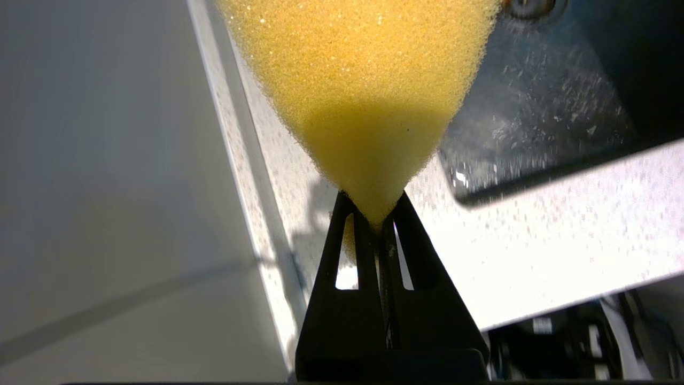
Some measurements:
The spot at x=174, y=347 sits 275 millimetres from the camera.
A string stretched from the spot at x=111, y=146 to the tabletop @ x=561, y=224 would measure 375 millimetres.
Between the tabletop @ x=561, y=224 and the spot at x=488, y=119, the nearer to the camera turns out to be the tabletop @ x=561, y=224.
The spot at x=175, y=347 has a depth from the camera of 276 millimetres.
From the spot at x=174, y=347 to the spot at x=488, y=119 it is 502 millimetres.
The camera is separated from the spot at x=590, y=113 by 499 millimetres.
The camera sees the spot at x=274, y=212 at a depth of 314 millimetres.
